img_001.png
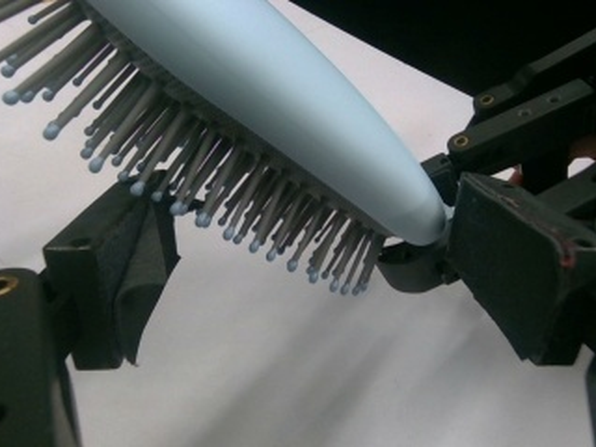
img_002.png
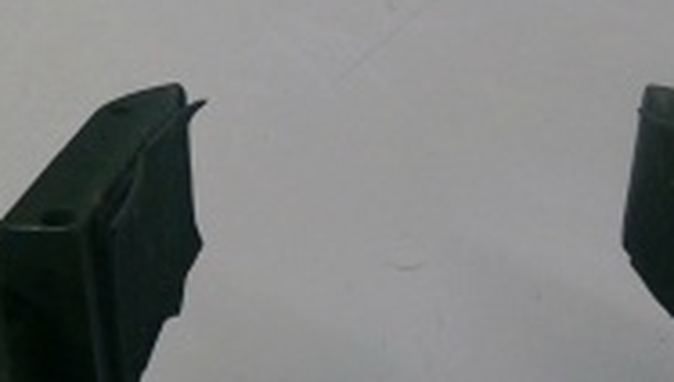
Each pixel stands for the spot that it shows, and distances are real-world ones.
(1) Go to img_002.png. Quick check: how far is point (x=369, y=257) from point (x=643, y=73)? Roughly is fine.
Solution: 4 in
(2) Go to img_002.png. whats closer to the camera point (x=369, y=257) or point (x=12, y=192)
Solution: point (x=369, y=257)
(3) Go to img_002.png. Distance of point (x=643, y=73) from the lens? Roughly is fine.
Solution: 9 in
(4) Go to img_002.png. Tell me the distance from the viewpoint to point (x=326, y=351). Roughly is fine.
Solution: 7 in
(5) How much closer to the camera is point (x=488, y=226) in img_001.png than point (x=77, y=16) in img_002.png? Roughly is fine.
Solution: 8 in
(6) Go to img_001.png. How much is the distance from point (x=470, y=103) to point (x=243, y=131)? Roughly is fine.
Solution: 15 in
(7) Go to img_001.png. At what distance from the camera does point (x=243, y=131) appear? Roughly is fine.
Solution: 4 in
